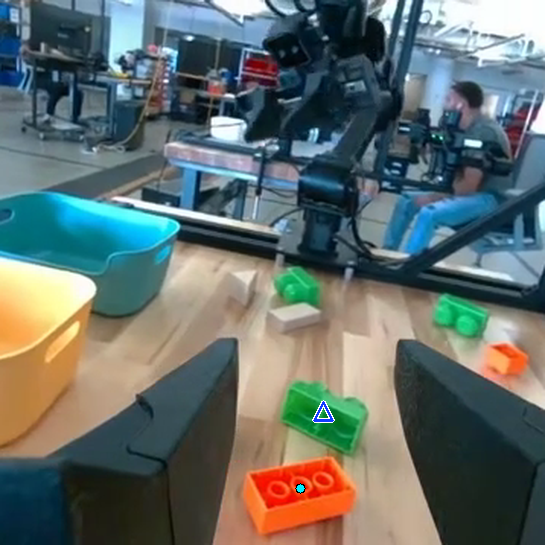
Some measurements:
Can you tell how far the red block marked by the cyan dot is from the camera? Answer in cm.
around 31.5 centimeters
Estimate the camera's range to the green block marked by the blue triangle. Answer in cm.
around 38.2 centimeters
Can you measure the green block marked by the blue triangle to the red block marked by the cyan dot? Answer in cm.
around 7.7 centimeters
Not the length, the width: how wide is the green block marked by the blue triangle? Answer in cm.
around 3.9 centimeters
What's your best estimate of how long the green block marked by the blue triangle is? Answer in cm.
around 6.5 centimeters
